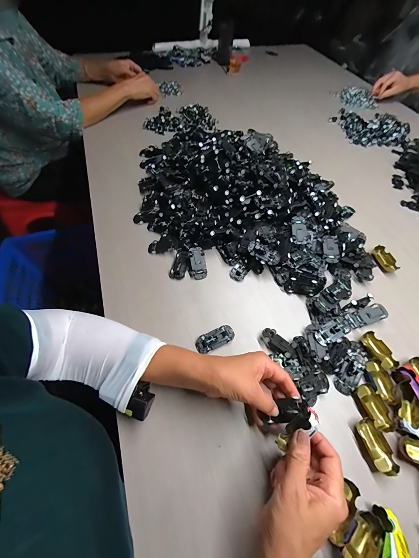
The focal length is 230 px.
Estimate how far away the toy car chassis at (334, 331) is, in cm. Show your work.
Opposite edges: (316, 340), (347, 322)
Real span ≈ 6.3 cm
Apparent span = √((347 - 316)² + (340 - 322)²) = 36 px
Distance from the camera = focal length · real span / apparent span = 230 · 6.3 / 36 = 40.2 cm
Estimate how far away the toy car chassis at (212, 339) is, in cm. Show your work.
Opposite edges: (196, 348), (233, 330)
Real span ≈ 7.0 cm
Apparent span = √((233 - 196)² + (348 - 330)²) = 41 px
Distance from the camera = focal length · real span / apparent span = 230 · 7.0 / 41 = 39.3 cm
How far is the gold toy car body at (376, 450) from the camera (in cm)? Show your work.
Opposite edges: (362, 419), (394, 476)
Real span ≈ 9.0 cm
Apparent span = √((394 - 362)² + (476 - 419)²) = 65 px
Distance from the camera = focal length · real span / apparent span = 230 · 9.0 / 65 = 31.8 cm
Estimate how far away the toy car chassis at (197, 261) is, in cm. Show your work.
Opposite edges: (194, 247), (199, 280)
Real span ≈ 6.6 cm
Apparent span = √((199 - 194)² + (280 - 247)²) = 33 px
Distance from the camera = focal length · real span / apparent span = 230 · 6.6 / 33 = 46.0 cm
